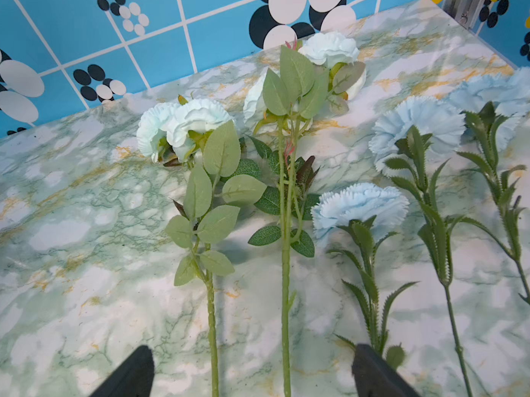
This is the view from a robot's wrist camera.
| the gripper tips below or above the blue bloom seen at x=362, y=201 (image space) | Below. |
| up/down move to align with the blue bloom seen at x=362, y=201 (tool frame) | Up 0.5 inches. |
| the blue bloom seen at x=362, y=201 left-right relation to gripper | Right. |
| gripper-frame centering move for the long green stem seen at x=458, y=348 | Right 5.6 inches, down 2.6 inches. |
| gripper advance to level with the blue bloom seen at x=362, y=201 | 4.3 inches. |
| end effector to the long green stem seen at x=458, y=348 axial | 2.2 inches. |
